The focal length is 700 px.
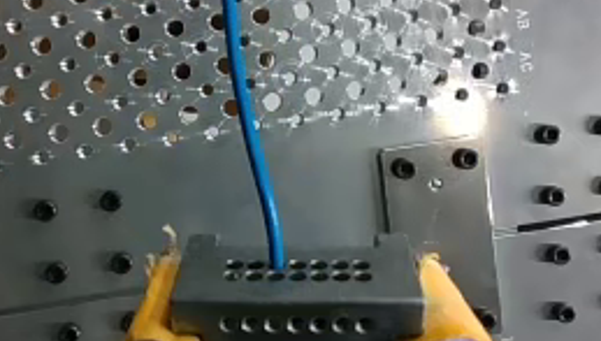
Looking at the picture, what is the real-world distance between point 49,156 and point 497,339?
0.237m

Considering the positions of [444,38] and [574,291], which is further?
[574,291]

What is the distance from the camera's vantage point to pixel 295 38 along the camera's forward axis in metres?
0.327

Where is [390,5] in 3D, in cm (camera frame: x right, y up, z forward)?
(4.2, 7.7, 32.9)

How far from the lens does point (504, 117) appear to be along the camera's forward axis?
0.341 meters

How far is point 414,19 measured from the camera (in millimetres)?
332

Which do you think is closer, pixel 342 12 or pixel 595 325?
pixel 342 12

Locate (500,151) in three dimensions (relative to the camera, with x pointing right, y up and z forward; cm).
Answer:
(9.7, 0.9, 34.3)

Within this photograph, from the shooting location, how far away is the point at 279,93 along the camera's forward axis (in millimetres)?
329

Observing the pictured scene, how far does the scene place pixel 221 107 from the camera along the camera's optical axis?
1.075 feet

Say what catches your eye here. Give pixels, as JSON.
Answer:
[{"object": "connector", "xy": [298, 291]}]

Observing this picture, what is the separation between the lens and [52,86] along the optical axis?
1.056 feet

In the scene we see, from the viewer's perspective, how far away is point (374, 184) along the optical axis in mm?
339

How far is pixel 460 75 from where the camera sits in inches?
13.25

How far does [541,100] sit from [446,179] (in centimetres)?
6.0

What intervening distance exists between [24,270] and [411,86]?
0.203 meters

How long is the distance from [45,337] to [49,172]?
3.14 inches

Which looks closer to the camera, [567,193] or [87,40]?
[87,40]
